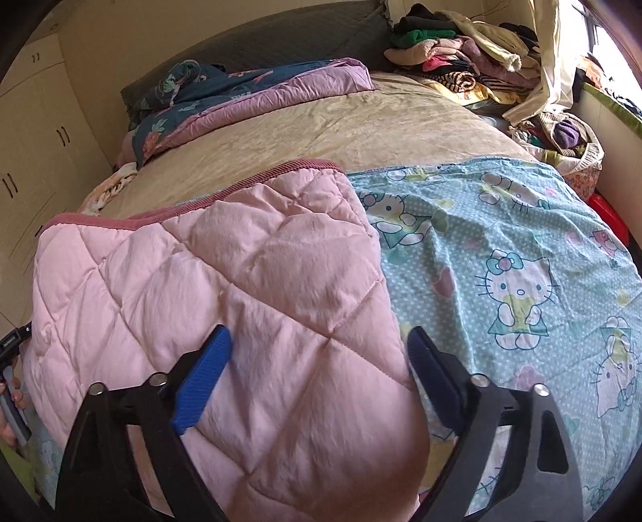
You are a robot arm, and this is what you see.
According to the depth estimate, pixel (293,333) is 4.1 inches from the camera.
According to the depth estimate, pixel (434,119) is 19.3 inches from the camera.
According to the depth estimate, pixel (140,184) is 28.6 inches from the camera.
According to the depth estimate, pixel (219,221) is 7.0 inches from the camera.
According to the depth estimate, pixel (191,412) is 2.5 inches from the camera.
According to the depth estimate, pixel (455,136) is 16.6 inches from the camera.
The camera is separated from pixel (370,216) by 11.4 inches.
